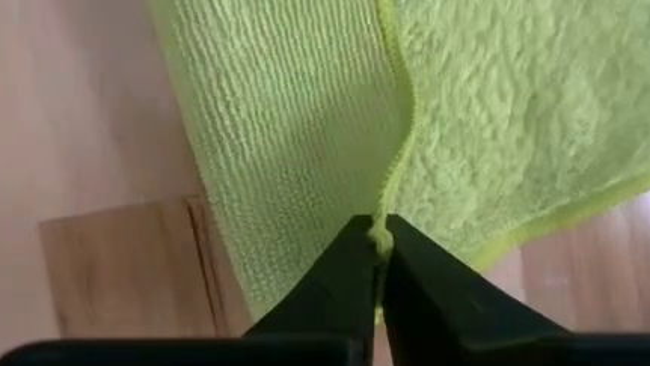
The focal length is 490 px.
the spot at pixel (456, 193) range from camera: 0.149m
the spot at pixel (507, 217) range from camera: 0.156m
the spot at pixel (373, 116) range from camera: 0.141m
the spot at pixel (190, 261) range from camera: 0.131m
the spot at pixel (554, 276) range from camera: 0.161m
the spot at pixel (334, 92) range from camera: 0.137m
